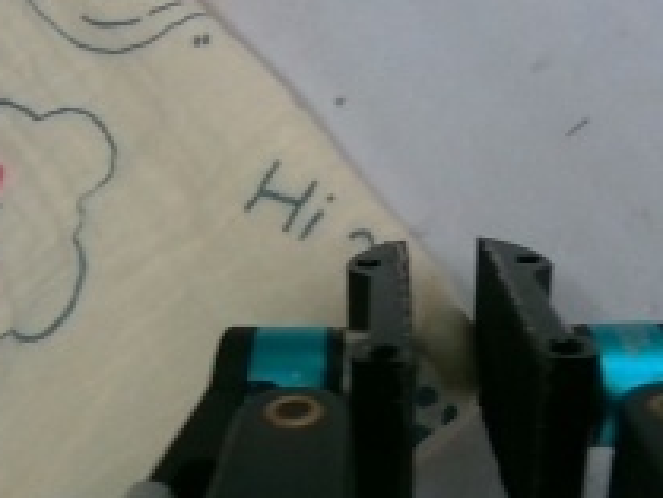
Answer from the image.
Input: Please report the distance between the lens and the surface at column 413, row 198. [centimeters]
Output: 12.1 cm
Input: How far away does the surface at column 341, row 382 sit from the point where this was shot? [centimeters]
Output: 8.1 cm
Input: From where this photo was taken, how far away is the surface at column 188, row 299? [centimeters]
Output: 12.5 cm
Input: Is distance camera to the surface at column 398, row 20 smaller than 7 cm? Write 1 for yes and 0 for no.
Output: 0
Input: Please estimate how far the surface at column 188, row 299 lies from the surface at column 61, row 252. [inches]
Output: 1.2 in
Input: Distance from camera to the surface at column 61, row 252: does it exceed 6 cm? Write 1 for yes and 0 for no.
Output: 1
